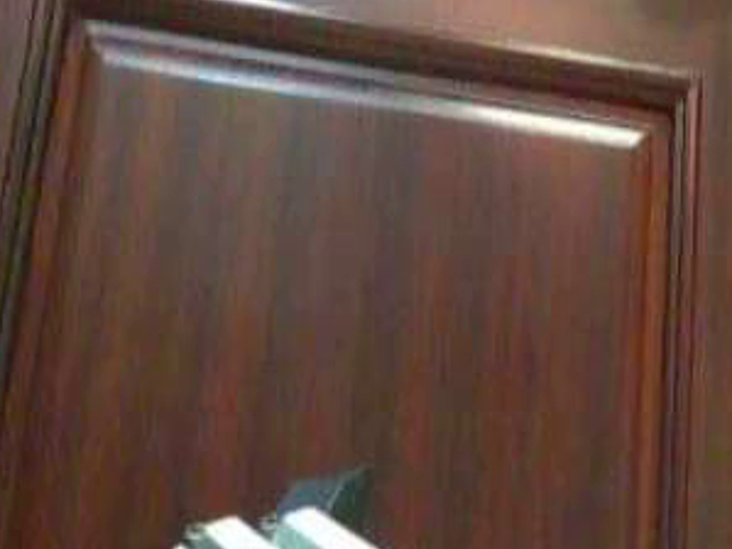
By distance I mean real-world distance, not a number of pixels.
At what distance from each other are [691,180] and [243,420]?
322 millimetres

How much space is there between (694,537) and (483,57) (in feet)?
0.921

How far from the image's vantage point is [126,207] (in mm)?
552

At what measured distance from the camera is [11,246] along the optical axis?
553 millimetres

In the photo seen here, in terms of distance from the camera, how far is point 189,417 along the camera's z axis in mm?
535

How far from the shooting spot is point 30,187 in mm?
557

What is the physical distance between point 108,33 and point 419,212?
0.731 ft

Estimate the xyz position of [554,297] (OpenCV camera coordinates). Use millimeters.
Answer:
(127, 12, 527)

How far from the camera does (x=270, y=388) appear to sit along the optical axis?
0.533m

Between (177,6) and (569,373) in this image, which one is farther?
(177,6)

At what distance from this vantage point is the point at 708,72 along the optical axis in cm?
53.6

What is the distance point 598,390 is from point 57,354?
13.46 inches

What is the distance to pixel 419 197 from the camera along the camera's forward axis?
54.1 centimetres

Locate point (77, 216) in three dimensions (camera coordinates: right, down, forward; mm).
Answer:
(-178, -28, 553)

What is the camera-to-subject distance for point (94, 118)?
561 mm

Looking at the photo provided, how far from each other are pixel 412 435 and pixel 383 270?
0.270 ft

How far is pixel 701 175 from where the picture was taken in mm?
528

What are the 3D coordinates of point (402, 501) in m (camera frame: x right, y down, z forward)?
(0.026, 0.107, 0.519)

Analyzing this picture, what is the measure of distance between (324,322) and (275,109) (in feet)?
0.370
